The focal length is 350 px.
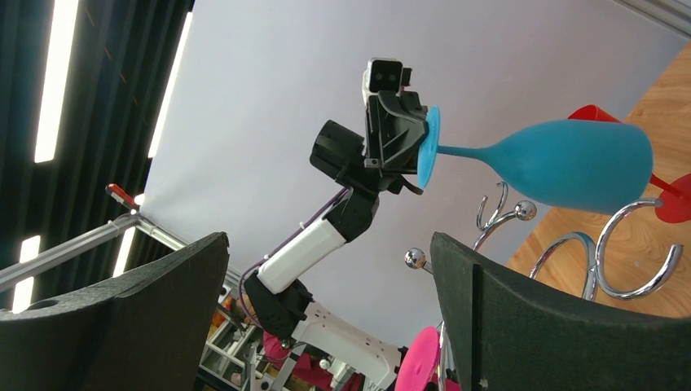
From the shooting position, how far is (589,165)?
0.280 m

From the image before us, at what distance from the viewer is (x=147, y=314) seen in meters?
0.088

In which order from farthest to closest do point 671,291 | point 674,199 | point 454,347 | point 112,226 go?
1. point 112,226
2. point 674,199
3. point 671,291
4. point 454,347

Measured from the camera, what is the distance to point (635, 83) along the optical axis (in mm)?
678

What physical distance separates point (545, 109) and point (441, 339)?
63.1cm

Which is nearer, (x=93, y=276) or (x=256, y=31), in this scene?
(x=256, y=31)

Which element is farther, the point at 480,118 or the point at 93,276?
the point at 93,276

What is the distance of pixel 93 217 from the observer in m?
2.594

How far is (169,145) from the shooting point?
96.5 cm

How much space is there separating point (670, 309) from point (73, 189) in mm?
2883

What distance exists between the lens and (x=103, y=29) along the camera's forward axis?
6.506ft

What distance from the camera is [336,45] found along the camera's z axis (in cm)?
78.6

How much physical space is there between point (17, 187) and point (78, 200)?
0.455 metres

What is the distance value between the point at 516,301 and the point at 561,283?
60.2 cm

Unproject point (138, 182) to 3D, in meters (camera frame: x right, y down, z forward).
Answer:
(-1.675, -0.095, 2.868)

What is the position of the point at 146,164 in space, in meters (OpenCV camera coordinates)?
(-1.602, -0.240, 2.847)

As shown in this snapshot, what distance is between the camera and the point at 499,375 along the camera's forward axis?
0.276 ft

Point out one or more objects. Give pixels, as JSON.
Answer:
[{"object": "blue glass", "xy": [570, 164]}]
